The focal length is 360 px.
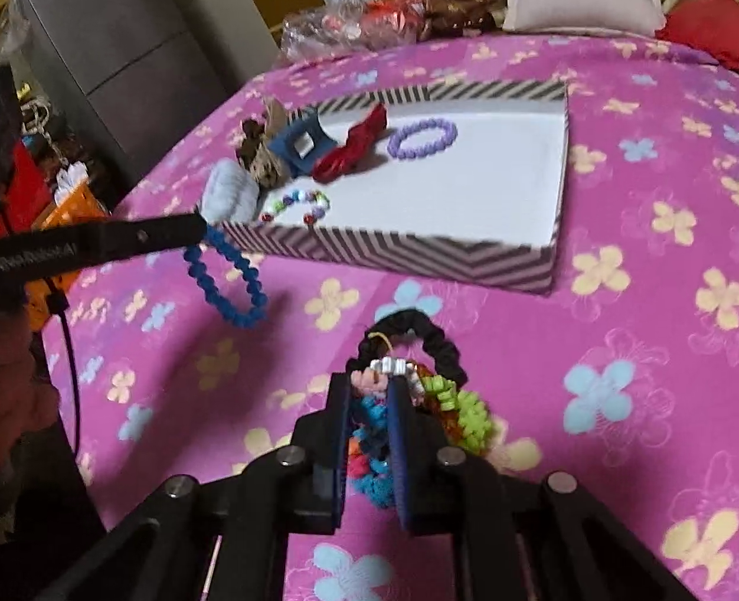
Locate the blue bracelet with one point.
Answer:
(229, 278)

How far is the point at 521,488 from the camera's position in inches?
2.79

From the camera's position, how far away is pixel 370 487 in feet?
0.45

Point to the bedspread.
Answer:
(674, 361)

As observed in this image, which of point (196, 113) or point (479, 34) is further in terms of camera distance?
point (196, 113)

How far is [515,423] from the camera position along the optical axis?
14.7 centimetres

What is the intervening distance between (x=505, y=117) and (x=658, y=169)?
0.16 metres

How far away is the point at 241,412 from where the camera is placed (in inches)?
8.05

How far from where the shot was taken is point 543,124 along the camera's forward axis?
279 millimetres

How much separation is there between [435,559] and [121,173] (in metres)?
1.59

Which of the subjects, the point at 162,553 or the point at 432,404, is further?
the point at 432,404

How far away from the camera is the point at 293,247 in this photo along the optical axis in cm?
26.1

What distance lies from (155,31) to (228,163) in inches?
51.66

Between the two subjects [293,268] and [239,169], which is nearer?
[293,268]

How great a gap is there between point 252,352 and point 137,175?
4.246ft

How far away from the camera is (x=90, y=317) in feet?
1.24

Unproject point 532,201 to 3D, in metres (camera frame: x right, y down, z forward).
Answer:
(0.113, -0.068, 0.226)

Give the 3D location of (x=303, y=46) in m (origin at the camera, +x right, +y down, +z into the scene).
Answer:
(-0.172, -0.672, 0.776)

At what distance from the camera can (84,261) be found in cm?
10.6
